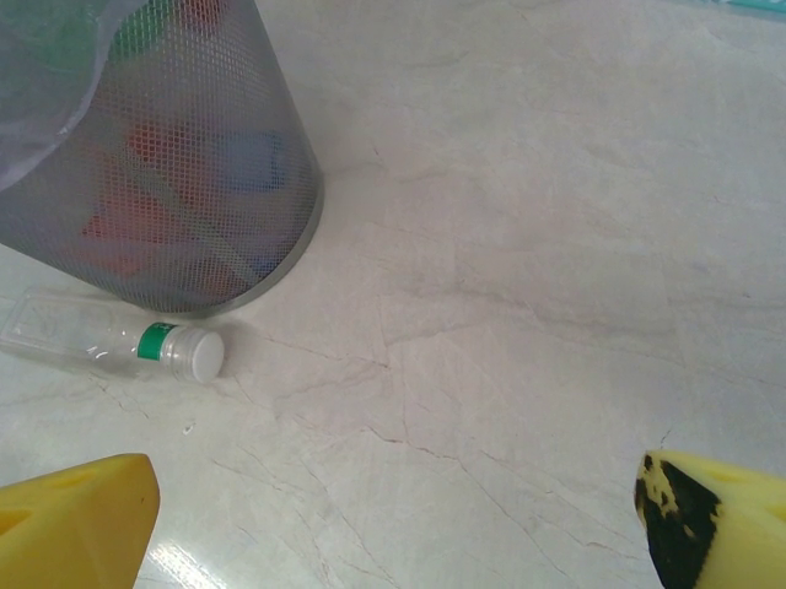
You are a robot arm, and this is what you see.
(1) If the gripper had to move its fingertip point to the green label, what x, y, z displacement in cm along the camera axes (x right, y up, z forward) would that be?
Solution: (-17.0, 0.6, 25.5)
